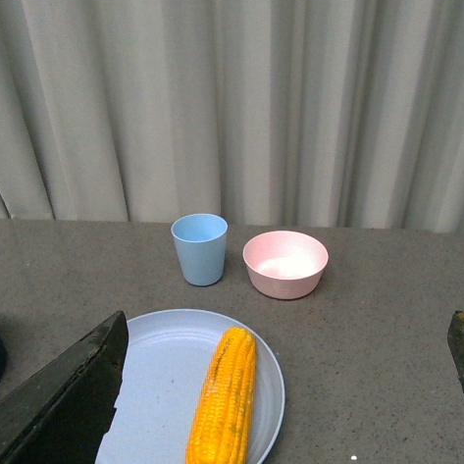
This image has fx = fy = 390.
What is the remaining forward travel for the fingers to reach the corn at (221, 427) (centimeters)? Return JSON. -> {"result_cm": 12.0}
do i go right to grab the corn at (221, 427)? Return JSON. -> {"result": false}
